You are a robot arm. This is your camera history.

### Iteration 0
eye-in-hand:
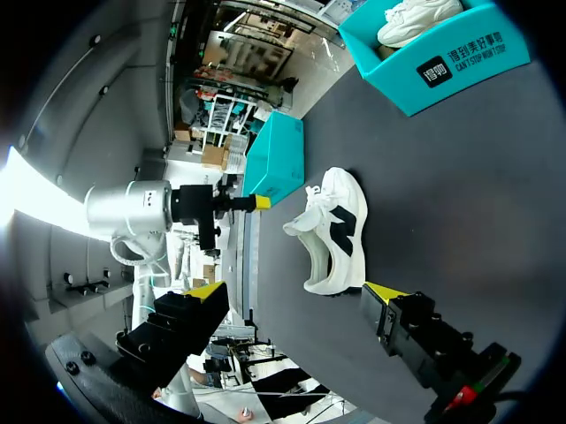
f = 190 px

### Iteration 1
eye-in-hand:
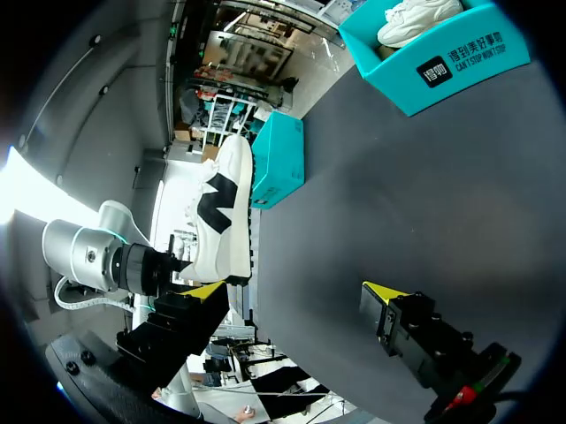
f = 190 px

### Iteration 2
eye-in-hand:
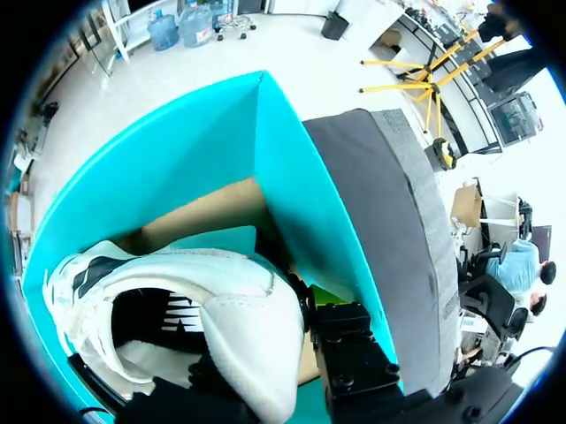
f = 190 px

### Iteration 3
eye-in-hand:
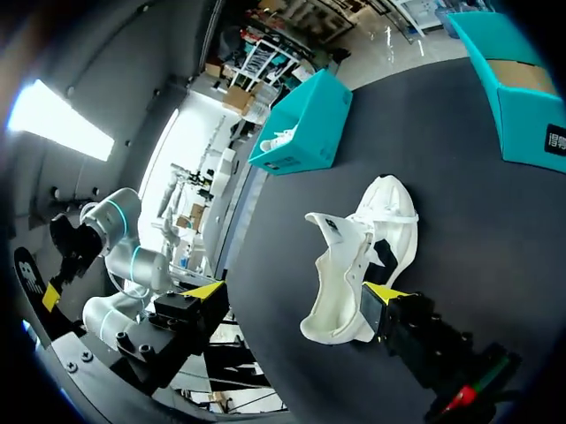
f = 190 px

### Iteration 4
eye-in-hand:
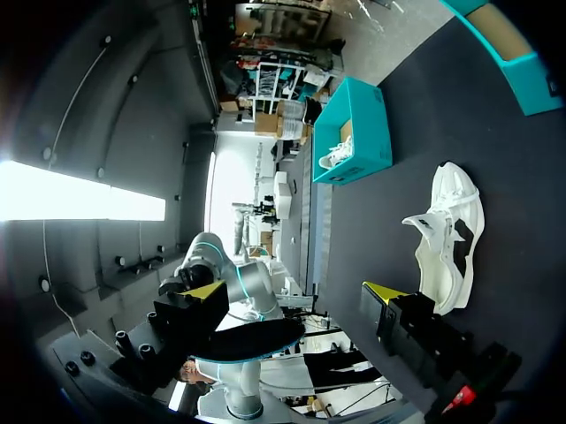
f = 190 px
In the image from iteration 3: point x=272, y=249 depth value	62.0cm.
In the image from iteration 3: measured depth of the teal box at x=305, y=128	42.9cm.
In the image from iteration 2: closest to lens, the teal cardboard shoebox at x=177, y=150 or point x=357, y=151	The teal cardboard shoebox at x=177, y=150.
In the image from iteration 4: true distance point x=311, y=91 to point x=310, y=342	530.1cm.
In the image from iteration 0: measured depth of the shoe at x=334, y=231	35.5cm.
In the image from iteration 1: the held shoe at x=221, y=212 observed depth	26.9cm.
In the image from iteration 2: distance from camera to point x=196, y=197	16.9cm.
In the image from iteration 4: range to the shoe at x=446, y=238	21.8cm.
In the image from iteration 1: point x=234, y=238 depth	26.8cm.
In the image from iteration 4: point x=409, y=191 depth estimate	41.6cm.
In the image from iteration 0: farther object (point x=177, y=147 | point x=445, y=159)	Point x=177, y=147.
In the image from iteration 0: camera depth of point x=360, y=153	41.4cm.
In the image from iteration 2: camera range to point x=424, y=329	25.2cm.
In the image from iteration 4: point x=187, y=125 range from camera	408.7cm.
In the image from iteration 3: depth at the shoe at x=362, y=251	22.7cm.
